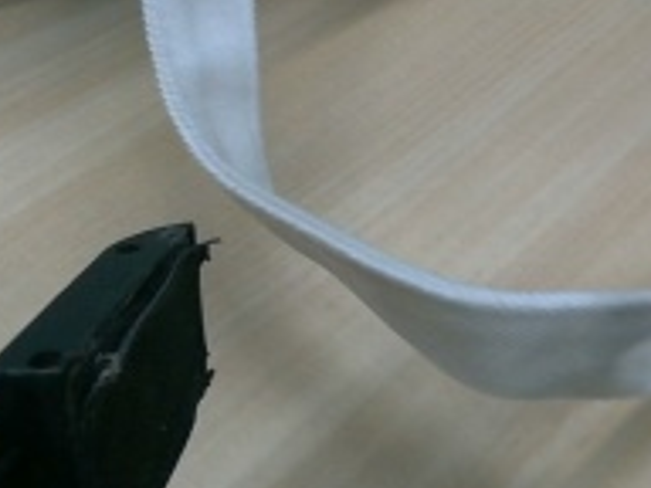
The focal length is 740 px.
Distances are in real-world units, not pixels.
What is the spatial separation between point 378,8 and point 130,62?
6.6cm

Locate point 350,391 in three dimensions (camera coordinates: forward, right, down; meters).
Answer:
(0.149, 0.005, 0.029)

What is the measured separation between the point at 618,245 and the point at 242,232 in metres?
0.083

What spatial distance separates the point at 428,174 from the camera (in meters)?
0.165

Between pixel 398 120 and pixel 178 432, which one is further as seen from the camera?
pixel 398 120

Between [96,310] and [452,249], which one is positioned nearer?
[96,310]

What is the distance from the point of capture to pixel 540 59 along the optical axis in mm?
185

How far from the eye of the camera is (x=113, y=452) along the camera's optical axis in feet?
0.242

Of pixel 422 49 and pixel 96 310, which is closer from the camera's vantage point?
pixel 96 310

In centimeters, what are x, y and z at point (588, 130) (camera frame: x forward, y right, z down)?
(17.3, 6.4, -2.8)

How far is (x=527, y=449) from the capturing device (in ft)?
0.457

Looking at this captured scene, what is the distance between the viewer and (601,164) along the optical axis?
16.8 centimetres

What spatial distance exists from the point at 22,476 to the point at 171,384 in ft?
0.068

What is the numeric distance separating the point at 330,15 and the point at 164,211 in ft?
0.231

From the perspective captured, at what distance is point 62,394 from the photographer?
68 millimetres

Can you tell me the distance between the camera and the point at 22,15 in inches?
7.84

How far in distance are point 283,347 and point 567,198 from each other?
0.071 m

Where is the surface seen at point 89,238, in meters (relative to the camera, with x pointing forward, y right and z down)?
(0.167, -0.051, -0.001)

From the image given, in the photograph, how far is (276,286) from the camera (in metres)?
0.161

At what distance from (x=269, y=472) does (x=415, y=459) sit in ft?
0.090

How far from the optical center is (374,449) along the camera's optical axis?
14.0 centimetres
